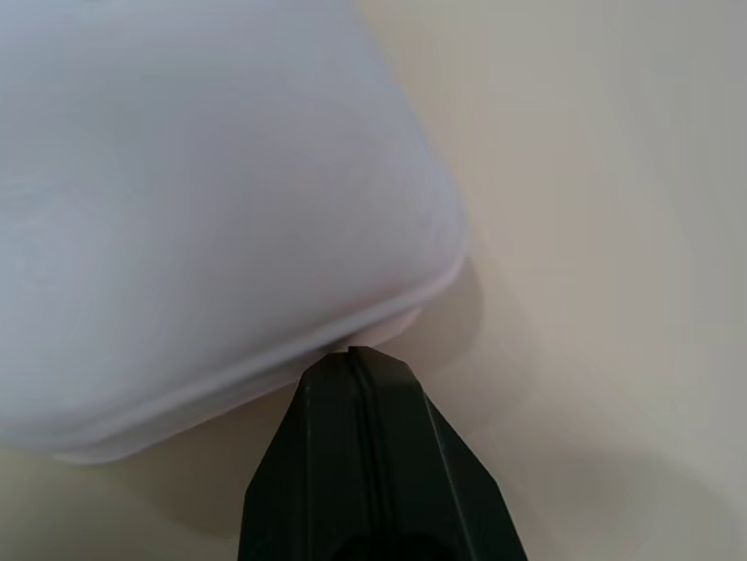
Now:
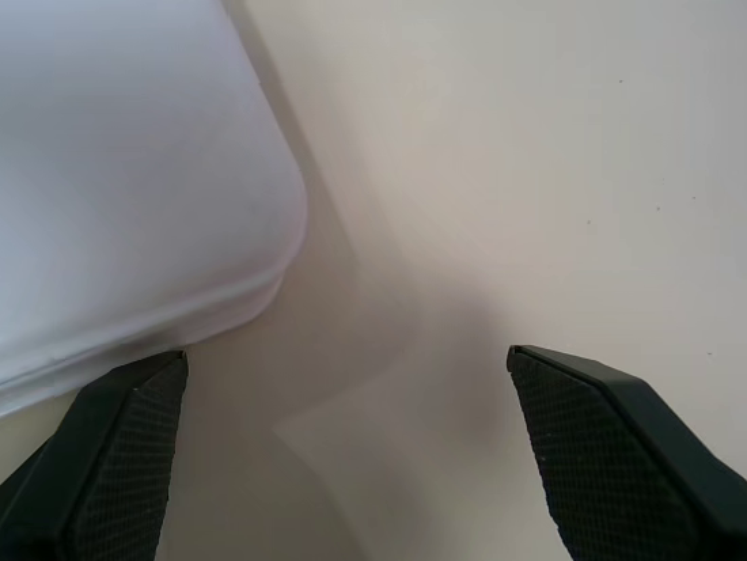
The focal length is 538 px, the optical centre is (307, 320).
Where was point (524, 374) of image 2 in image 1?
on the gripper
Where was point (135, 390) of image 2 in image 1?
on the gripper
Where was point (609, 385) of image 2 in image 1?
on the gripper
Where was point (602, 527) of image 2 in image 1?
on the gripper
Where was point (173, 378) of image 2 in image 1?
on the gripper
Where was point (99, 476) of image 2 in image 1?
on the gripper
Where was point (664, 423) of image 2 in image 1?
on the gripper
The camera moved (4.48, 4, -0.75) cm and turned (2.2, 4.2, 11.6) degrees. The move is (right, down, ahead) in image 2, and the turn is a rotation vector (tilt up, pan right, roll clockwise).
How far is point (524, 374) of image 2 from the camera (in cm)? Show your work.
In image 1: it moves with the camera, so can't triangulate
Depth ≈ 9.5 cm
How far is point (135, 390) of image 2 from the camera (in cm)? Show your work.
In image 1: it moves with the camera, so can't triangulate
Depth ≈ 7.2 cm
